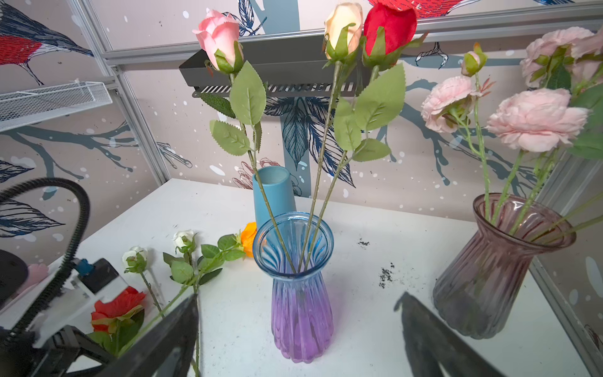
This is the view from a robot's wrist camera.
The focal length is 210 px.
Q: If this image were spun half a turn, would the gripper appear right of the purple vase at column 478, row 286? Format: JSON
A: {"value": "yes"}
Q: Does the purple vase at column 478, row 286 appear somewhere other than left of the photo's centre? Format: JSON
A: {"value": "yes"}
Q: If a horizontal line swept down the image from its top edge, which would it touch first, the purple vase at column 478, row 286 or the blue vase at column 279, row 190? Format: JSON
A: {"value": "the blue vase"}
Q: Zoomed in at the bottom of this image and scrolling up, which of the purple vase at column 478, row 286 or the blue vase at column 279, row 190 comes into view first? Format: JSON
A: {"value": "the purple vase"}
